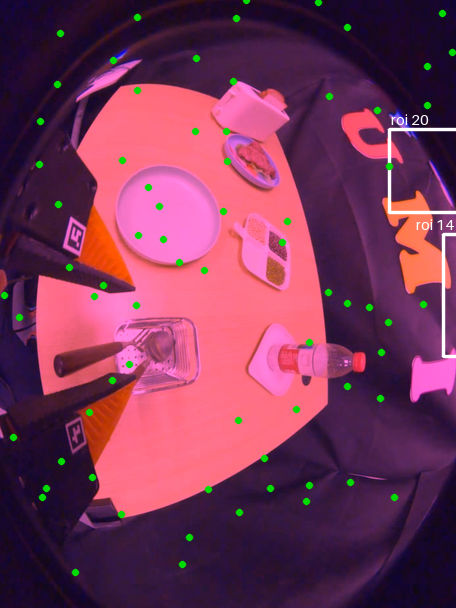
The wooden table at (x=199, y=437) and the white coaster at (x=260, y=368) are 0.199 metres apart.
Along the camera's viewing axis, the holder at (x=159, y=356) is 0.275 metres out.
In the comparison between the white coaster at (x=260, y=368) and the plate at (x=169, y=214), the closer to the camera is the plate.
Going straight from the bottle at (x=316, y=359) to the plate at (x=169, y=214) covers 0.393 metres.
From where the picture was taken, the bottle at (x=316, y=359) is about 0.336 metres away.
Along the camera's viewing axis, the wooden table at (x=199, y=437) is 0.315 metres out.
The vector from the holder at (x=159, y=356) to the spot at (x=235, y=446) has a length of 0.266 metres.
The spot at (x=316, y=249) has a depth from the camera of 0.766 metres.
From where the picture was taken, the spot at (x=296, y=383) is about 0.509 metres away.
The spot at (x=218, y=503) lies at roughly 0.567 metres from the camera.
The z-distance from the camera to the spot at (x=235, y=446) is 0.359 metres.
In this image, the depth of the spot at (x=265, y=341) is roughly 0.437 metres.
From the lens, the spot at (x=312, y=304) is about 0.609 metres away.
